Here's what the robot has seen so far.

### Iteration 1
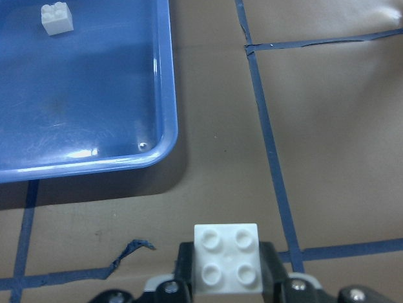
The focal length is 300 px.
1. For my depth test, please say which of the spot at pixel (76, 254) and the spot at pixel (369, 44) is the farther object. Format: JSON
{"result": "spot at pixel (369, 44)"}
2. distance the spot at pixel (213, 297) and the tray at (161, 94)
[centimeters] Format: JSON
{"result_cm": 18.9}

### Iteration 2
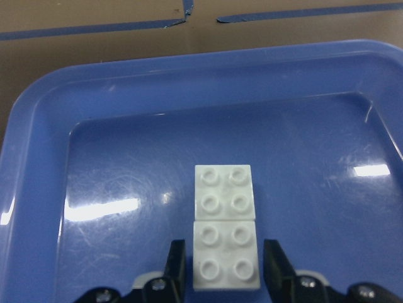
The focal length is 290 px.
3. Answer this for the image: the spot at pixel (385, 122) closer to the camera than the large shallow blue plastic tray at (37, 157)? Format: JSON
{"result": false}
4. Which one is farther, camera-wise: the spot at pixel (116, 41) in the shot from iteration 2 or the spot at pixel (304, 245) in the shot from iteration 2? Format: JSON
{"result": "spot at pixel (116, 41) in the shot from iteration 2"}
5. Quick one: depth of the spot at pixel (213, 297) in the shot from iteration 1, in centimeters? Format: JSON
{"result_cm": 24.2}
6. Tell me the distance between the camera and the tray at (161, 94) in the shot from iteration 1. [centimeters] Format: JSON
{"result_cm": 29.7}
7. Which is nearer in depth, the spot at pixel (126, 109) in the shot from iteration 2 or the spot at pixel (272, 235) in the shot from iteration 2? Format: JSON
{"result": "spot at pixel (272, 235) in the shot from iteration 2"}
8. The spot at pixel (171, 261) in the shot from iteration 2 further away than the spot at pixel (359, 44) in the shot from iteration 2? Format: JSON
{"result": false}
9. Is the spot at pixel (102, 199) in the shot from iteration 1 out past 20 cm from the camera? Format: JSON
{"result": true}
